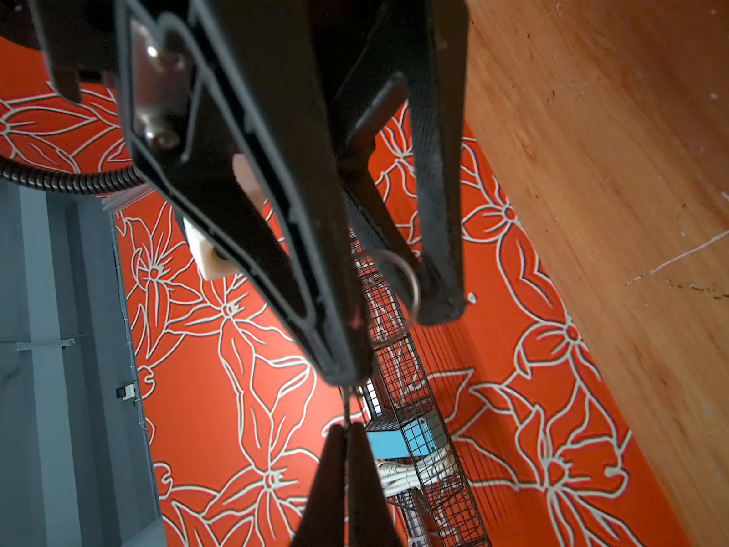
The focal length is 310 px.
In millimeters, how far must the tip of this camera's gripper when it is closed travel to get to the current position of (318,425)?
606

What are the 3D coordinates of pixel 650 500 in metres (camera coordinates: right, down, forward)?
(0.456, 0.340, 0.536)

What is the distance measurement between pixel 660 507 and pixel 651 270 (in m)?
0.437

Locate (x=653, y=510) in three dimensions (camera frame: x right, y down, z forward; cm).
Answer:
(45.8, 35.4, 53.4)

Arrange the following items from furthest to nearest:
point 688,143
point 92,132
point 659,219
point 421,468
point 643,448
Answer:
point 92,132 → point 643,448 → point 421,468 → point 659,219 → point 688,143

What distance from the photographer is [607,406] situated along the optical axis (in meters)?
0.563

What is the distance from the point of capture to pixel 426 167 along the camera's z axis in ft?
0.266

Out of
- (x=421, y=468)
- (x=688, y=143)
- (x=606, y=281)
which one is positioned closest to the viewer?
(x=688, y=143)

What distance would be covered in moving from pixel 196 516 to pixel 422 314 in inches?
33.47

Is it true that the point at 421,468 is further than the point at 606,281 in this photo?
Yes

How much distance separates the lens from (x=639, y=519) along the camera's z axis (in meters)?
0.537

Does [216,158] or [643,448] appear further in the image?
[643,448]

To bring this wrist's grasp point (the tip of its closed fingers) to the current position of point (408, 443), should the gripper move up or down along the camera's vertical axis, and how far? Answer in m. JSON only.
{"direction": "down", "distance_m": 0.183}

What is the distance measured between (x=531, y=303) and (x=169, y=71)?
659 millimetres

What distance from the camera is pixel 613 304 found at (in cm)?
42.5

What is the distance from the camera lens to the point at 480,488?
0.591 m

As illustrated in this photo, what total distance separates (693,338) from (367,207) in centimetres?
39.5

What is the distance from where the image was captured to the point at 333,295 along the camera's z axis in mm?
57

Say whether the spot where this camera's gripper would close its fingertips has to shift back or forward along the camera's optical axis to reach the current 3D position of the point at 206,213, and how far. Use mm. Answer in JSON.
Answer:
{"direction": "back", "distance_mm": 19}

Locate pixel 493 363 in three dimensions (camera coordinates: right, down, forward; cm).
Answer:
(24.4, 16.0, 61.0)

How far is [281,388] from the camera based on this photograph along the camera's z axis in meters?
0.669

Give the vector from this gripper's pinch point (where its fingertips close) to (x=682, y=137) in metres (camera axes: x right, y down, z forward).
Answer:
(0.248, -0.145, 0.151)

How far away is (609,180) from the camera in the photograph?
33.7 cm

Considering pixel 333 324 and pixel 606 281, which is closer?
pixel 333 324

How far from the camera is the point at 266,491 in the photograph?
0.647 m

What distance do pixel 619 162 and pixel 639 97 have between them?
0.063m

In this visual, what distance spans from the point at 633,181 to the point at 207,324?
789 mm
